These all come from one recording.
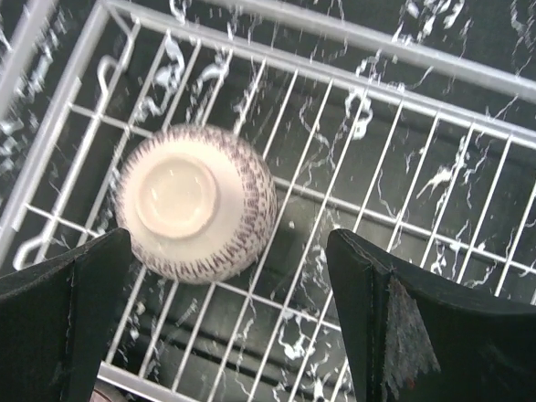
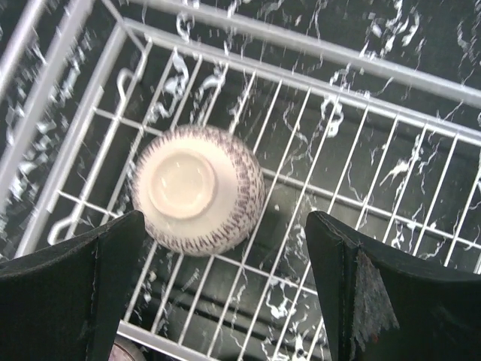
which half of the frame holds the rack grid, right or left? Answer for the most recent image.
Left.
